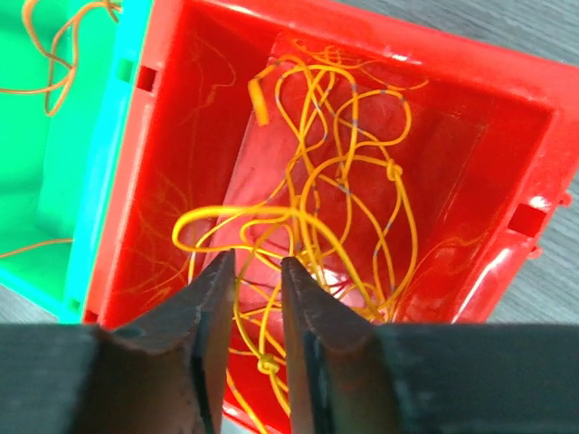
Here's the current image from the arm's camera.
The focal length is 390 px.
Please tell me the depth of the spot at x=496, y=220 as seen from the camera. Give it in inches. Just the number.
4

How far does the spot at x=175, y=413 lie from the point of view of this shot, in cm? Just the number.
6

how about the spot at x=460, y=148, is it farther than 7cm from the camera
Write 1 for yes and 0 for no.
1

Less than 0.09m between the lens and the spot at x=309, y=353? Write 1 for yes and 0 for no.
1

